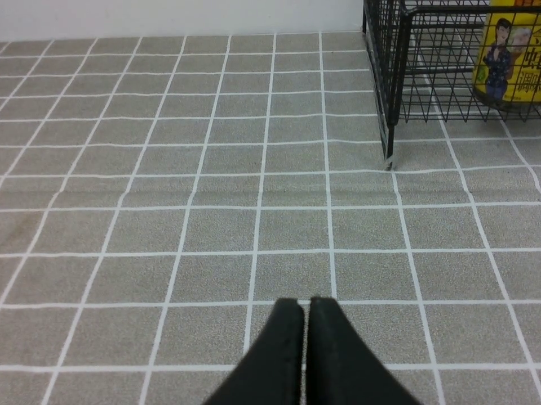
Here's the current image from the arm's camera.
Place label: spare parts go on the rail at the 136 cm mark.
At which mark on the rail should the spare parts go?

The spare parts should go at the 136 cm mark.

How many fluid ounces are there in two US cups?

There are 16 US fluid ounces in two US cups.

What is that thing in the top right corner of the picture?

It's a black wire basket with a yellow package in it.

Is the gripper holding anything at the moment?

No, the gripper isn't holding anything.

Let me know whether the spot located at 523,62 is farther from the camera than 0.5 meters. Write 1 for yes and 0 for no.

0

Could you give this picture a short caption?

Gripper over a grey tiled surface

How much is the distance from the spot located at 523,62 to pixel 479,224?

0.116 meters

